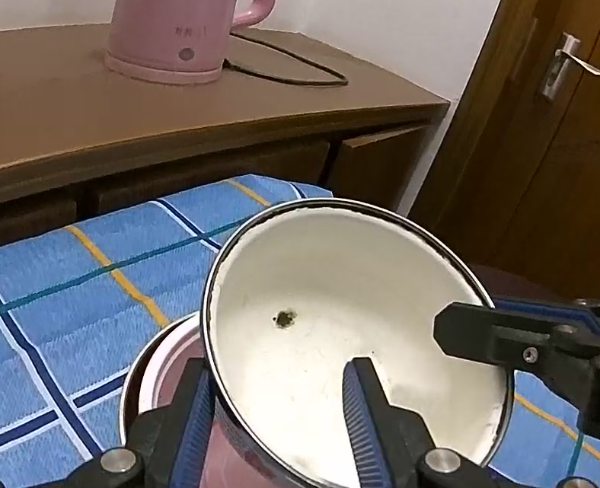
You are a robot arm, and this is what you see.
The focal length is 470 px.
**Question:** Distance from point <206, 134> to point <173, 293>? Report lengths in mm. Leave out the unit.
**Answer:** 178

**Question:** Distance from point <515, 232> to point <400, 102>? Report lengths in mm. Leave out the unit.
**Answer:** 510

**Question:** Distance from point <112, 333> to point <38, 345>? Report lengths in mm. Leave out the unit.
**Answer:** 43

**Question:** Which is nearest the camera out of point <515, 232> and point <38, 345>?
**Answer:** point <38, 345>

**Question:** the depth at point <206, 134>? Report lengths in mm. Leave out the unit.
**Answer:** 406

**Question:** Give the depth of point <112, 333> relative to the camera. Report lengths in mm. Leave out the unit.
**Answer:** 243

